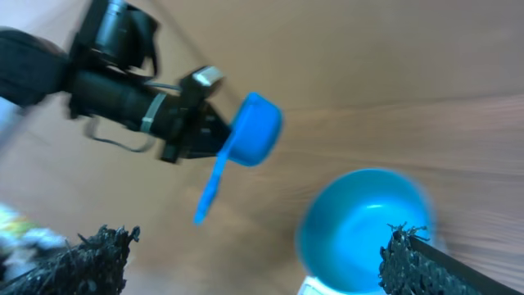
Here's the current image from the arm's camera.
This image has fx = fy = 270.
In gripper-forward terms, how far away is the blue bowl @ (372, 199) from the tips? Answer in metres. Roughly is fine. -> 0.25 m
How far apart sideways are the gripper tips and the blue bowl @ (372, 199), and in what direction? Answer in metres. Roughly is fine. -> right 0.16 m
In 3D, how far are the fingertips from the small blue scoop @ (257, 122)? Answer in metres. Roughly is fine. -> 0.21 m
